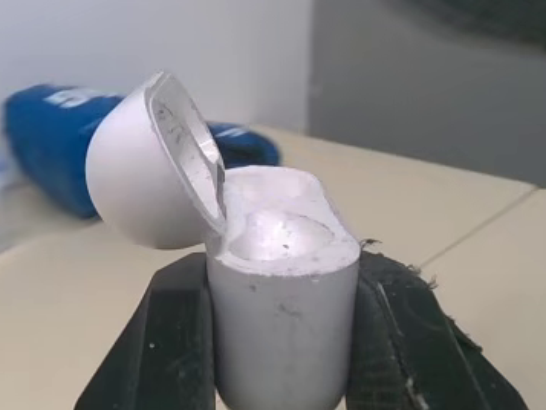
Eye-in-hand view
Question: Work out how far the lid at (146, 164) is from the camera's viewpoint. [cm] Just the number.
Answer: 7.0

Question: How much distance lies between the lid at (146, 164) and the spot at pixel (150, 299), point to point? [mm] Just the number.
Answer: 18

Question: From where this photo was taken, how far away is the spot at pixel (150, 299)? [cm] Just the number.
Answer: 7.5

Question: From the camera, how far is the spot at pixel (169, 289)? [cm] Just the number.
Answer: 7.7

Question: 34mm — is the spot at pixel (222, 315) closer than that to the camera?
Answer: No

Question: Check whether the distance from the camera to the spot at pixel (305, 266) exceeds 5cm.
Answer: Yes

